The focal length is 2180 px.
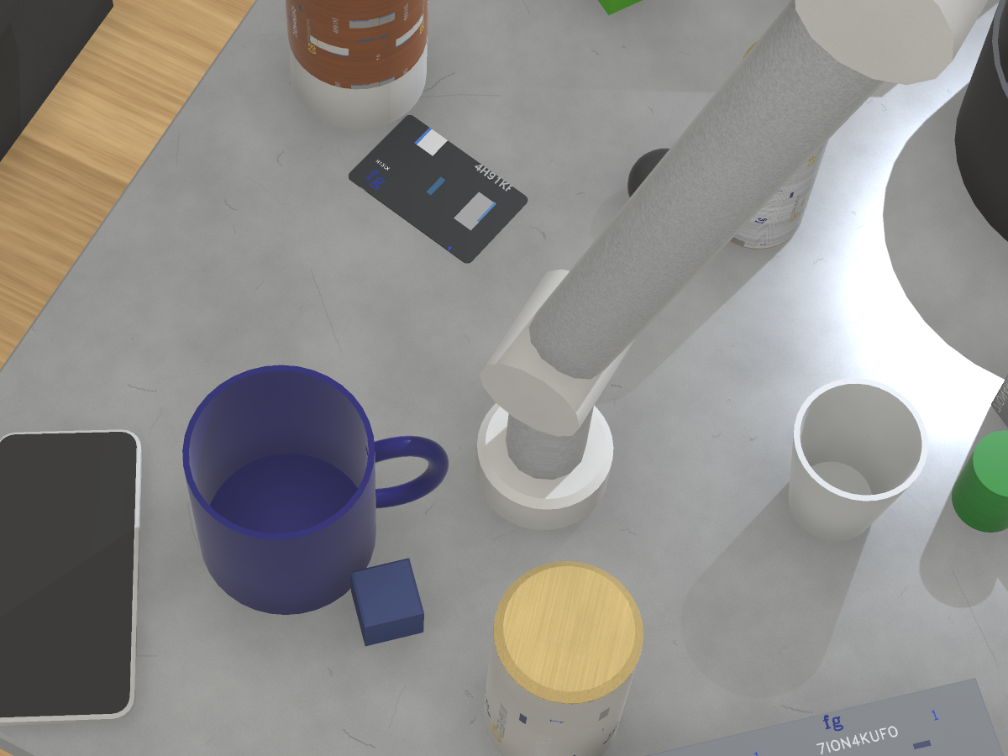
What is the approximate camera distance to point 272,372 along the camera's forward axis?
1028mm

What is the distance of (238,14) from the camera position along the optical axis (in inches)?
77.59

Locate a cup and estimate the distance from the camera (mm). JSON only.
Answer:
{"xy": [853, 456], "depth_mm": 1116}

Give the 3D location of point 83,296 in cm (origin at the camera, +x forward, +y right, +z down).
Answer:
(115.1, -22.2, -4.3)

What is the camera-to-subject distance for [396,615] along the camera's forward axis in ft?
3.442

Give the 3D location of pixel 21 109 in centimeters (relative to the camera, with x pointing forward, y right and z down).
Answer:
(188.4, -41.8, -23.2)

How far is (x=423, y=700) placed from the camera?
106.2 cm

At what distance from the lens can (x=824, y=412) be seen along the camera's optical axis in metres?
1.080

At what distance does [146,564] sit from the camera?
1.086 m

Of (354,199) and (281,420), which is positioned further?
(354,199)

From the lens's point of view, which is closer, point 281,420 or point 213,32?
point 281,420

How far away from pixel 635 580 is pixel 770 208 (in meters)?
0.209

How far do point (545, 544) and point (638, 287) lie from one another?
264 mm

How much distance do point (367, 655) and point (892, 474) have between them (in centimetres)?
27.7

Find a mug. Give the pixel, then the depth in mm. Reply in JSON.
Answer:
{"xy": [291, 481], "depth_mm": 1105}

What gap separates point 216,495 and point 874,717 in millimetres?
344

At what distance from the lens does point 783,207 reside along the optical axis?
114.1cm

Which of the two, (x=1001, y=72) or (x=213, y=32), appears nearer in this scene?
(x=1001, y=72)

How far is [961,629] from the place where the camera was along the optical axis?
1091 millimetres
